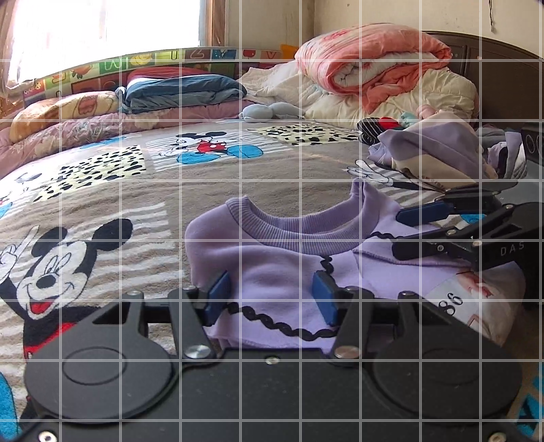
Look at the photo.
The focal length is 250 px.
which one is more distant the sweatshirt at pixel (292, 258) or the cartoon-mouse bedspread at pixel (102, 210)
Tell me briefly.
The cartoon-mouse bedspread is more distant.
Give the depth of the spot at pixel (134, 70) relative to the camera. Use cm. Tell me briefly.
I'd estimate 109.9 cm.
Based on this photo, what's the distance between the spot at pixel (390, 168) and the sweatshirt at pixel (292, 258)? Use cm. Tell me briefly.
They're about 40.4 cm apart.
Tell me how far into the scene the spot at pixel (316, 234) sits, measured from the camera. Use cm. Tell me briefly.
Maybe 18.9 cm.
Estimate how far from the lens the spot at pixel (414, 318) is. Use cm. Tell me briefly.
Somewhere near 7.1 cm.
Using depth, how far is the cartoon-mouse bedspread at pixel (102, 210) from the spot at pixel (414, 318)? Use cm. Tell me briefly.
Around 36.7 cm.
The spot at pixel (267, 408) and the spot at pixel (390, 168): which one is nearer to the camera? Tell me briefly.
That's the spot at pixel (267, 408).
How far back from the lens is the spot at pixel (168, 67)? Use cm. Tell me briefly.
The camera is 116.2 cm from the spot at pixel (168, 67).
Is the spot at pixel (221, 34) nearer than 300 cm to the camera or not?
yes
